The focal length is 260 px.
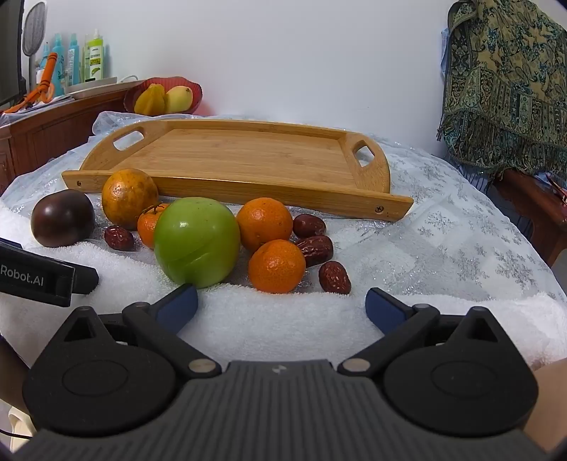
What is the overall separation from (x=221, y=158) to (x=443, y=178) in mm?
366

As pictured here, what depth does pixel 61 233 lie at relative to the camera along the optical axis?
0.158 metres

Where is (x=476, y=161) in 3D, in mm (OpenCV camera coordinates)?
(535, -177, 560)

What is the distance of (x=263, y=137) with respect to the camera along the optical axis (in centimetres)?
40.9

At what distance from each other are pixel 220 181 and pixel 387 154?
0.361 m

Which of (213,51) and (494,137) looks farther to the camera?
(213,51)

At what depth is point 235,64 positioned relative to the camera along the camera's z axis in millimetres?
673

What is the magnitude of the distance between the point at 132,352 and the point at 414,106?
33.33 inches

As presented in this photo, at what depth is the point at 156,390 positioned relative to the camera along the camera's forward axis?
1.76 inches

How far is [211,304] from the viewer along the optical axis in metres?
0.146

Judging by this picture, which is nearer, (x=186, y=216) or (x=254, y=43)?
(x=186, y=216)

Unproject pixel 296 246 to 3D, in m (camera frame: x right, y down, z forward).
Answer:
(0.010, 0.013, 0.166)

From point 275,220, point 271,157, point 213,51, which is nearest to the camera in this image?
point 275,220

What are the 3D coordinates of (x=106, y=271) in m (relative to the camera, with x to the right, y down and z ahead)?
(-0.124, 0.032, 0.156)

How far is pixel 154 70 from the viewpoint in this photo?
694 mm

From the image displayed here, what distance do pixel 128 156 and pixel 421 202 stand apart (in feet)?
1.284

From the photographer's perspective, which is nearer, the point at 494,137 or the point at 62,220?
the point at 62,220

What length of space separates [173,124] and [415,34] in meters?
0.704

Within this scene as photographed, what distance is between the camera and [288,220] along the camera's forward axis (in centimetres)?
18.3

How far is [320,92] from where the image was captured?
0.691 metres

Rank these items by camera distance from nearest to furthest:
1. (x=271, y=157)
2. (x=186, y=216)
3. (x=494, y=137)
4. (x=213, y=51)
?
(x=186, y=216) → (x=271, y=157) → (x=494, y=137) → (x=213, y=51)

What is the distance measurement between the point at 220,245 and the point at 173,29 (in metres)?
0.847

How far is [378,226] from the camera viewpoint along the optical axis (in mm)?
230
